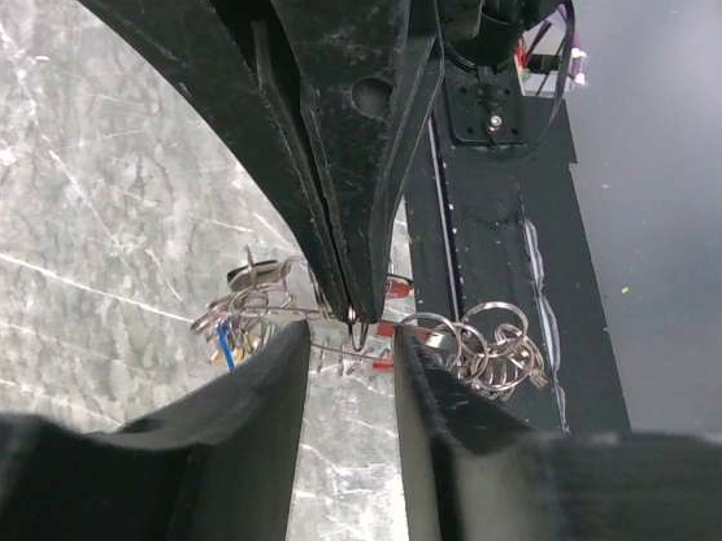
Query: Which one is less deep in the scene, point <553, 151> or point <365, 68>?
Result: point <365, 68>
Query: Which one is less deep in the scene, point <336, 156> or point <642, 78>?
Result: point <336, 156>
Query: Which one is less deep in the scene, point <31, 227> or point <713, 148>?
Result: point <31, 227>
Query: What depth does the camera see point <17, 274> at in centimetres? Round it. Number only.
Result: 35
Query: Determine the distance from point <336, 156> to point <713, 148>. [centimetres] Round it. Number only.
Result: 51
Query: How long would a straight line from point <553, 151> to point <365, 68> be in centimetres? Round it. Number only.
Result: 40
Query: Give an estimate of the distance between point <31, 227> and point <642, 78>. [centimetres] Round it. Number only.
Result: 54
